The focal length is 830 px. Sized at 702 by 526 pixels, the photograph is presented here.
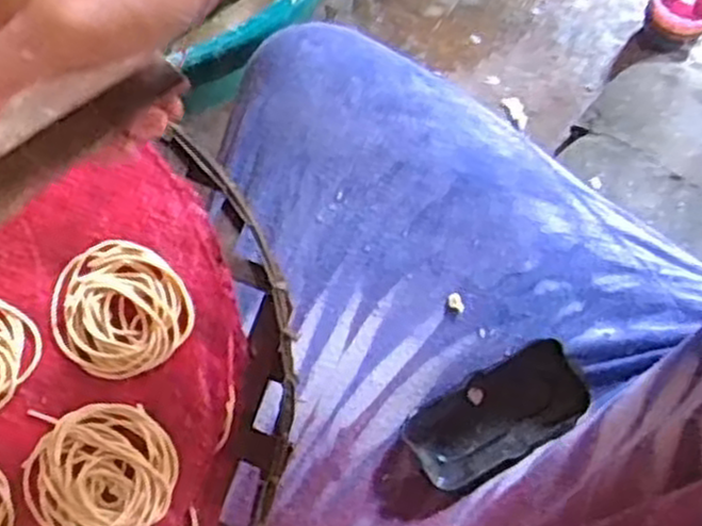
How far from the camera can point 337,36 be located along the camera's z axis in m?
0.586

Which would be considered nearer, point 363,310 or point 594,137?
point 363,310

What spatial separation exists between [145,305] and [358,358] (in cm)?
14.2

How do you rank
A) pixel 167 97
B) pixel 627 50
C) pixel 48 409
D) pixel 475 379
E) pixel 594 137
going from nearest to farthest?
pixel 167 97, pixel 48 409, pixel 475 379, pixel 594 137, pixel 627 50

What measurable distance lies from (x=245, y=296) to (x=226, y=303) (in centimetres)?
1.2

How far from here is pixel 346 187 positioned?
53.7 cm

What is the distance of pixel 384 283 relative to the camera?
1.721 feet

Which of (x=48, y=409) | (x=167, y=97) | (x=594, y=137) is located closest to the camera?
(x=167, y=97)

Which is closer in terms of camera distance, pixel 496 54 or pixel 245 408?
pixel 245 408

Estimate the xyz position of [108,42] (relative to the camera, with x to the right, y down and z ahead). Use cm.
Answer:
(-8.5, -7.7, 28.6)

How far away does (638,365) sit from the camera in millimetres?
517

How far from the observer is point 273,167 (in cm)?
54.8

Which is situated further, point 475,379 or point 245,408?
point 475,379

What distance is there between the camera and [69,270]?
0.450 m

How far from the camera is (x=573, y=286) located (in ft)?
1.741

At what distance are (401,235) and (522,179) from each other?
0.093m

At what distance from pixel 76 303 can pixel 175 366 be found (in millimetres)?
64

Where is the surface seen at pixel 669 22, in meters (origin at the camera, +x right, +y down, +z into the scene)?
(0.306, -0.231, 0.799)

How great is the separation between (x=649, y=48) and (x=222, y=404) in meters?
0.609

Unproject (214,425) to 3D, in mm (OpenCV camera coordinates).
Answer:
(-72, 85, 433)

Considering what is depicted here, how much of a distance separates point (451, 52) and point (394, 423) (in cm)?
45.4

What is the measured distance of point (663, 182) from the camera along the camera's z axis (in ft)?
2.338

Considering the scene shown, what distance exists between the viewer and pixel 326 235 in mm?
531
